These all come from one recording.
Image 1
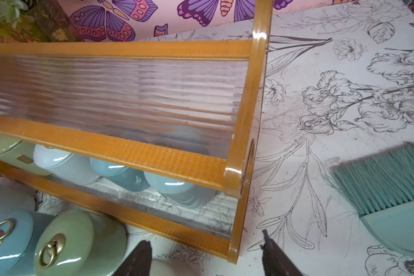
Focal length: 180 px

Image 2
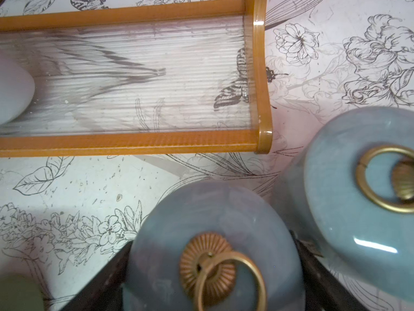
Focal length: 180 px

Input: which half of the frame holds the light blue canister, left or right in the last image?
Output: right
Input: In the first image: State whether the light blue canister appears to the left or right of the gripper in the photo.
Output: left
